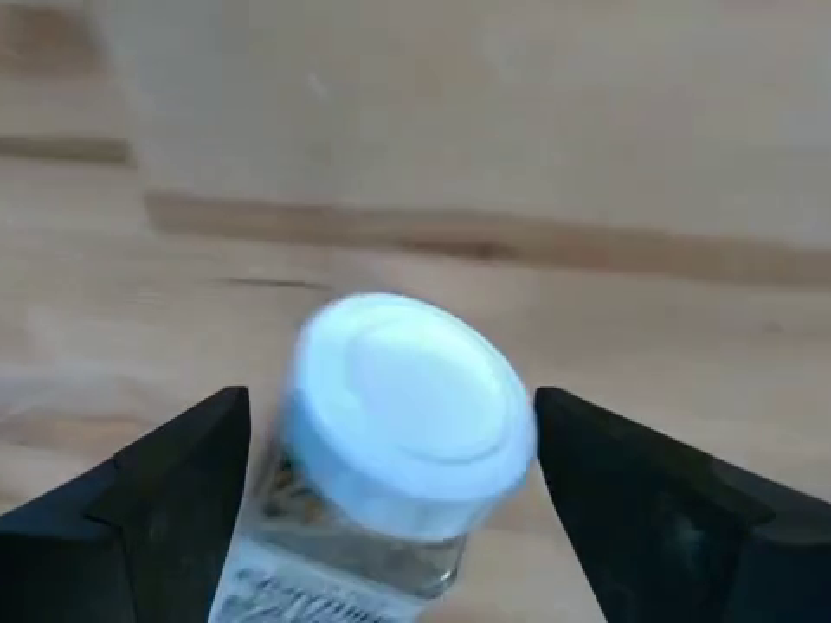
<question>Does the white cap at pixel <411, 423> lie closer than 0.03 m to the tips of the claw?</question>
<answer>Yes</answer>
